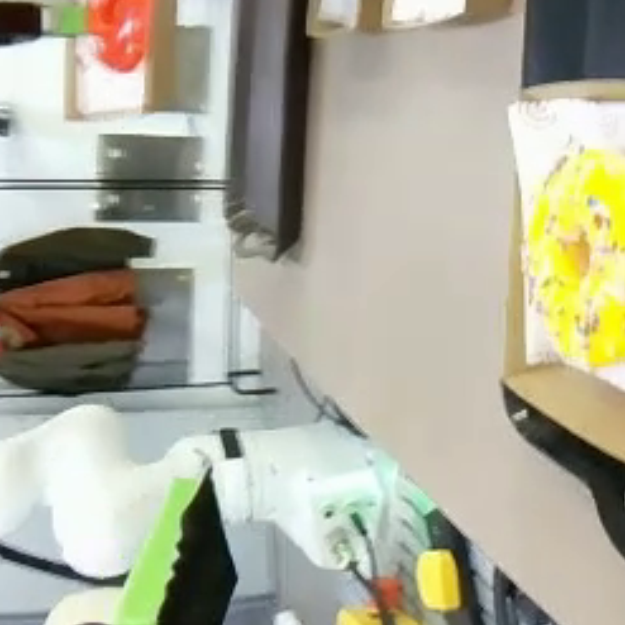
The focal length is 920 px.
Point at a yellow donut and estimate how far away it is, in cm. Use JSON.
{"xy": [603, 228], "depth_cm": 37.0}
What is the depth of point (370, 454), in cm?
108.5
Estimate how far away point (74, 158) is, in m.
4.141
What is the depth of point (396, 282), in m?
0.682
